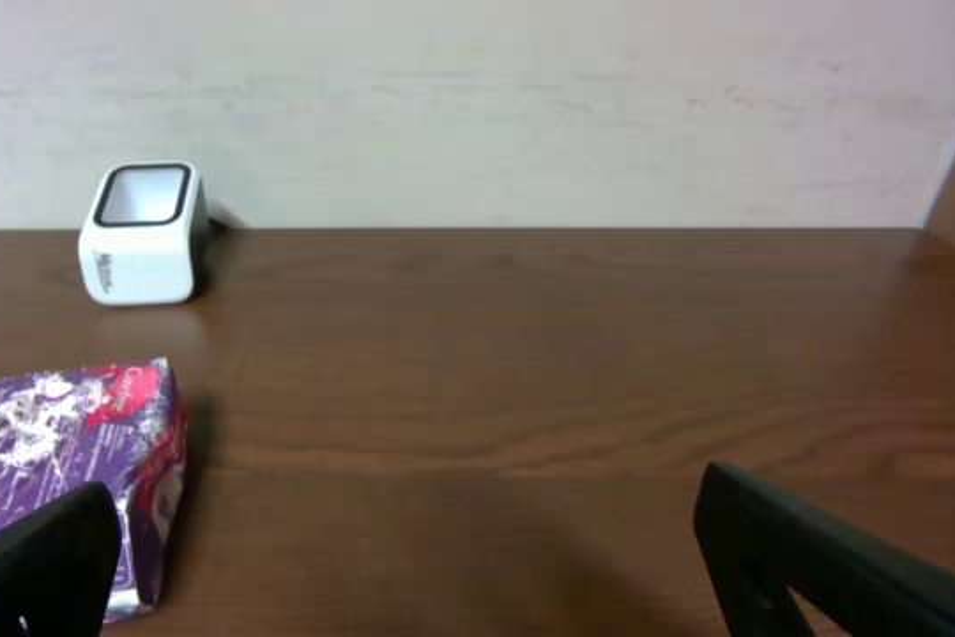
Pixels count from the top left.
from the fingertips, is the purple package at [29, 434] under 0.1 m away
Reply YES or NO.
NO
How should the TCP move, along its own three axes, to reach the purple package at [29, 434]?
0.174 m to the left, 0.092 m down and 0.149 m forward
